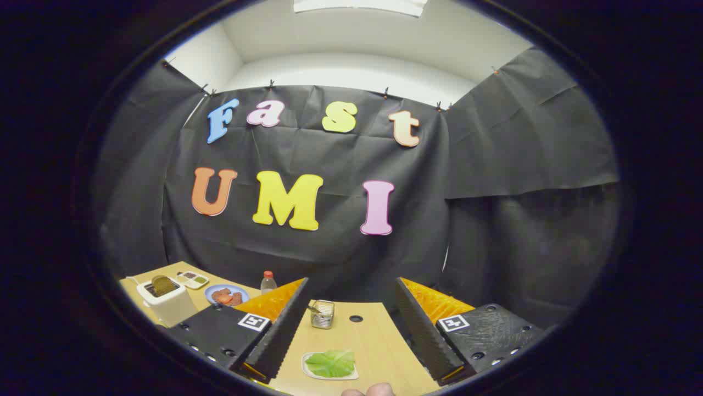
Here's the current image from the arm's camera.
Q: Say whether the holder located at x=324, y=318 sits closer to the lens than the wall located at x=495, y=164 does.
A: yes
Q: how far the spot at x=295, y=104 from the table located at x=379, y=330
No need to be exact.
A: Estimated: 1.39 metres.
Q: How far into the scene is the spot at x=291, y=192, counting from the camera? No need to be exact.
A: Roughly 0.85 metres from the viewpoint.
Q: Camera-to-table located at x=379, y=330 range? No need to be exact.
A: Somewhere near 0.48 metres.
